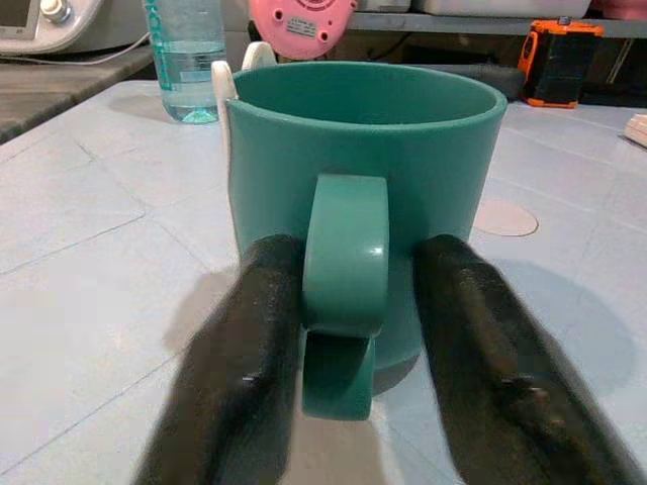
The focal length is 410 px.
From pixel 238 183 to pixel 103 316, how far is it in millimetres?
91

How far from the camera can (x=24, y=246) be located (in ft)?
0.671

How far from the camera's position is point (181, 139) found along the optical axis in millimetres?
349

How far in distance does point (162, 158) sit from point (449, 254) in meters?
0.274

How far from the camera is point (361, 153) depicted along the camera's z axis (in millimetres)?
89

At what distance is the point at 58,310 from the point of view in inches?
6.50

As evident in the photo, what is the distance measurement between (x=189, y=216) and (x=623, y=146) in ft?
1.230

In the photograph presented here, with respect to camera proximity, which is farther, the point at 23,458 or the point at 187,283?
the point at 187,283

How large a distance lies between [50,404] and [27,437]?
0.011 metres

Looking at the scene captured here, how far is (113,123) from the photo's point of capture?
38.3cm

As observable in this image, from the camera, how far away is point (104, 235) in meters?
0.214

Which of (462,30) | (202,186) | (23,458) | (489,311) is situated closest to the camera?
(489,311)

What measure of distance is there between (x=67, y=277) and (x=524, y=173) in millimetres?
297

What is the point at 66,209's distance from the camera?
0.238 meters

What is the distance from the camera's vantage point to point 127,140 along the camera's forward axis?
1.125 ft

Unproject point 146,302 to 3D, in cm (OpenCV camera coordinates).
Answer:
(-7.4, 2.8, 17.0)

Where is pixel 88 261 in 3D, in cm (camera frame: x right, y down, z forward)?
(-11.2, 1.2, 19.5)

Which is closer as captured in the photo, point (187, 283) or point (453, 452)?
point (453, 452)

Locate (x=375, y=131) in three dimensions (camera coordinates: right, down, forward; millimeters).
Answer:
(11, -22, 87)

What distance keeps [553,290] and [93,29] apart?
667mm

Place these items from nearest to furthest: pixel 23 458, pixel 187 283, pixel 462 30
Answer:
1. pixel 23 458
2. pixel 187 283
3. pixel 462 30

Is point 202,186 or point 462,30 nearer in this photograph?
point 202,186

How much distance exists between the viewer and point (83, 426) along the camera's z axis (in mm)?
122
